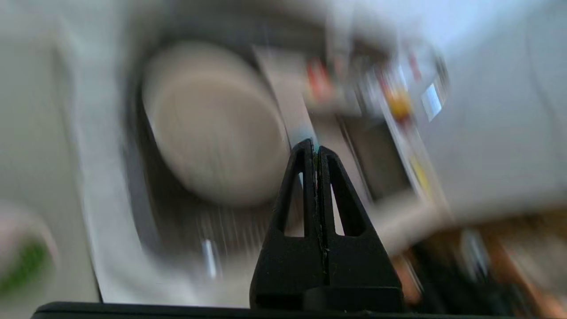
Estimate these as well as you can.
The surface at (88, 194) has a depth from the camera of 47 centimeters.
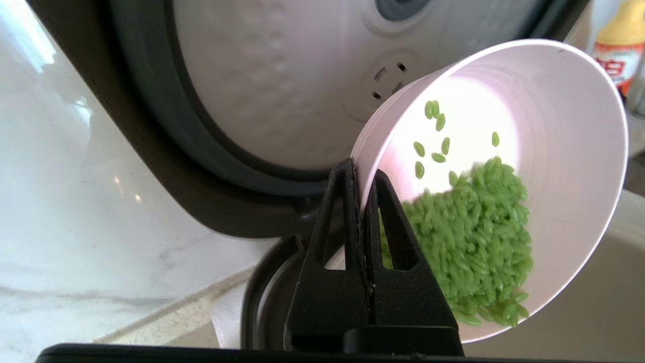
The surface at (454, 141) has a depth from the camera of 18 centimeters.
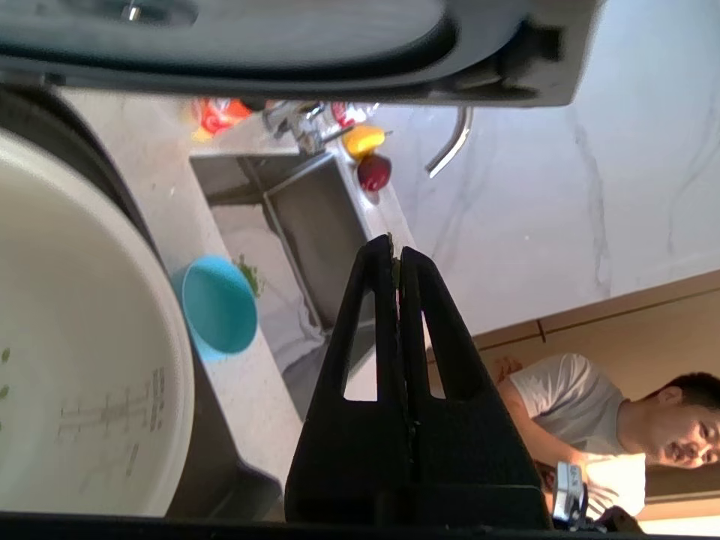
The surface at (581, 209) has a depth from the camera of 106 centimeters.
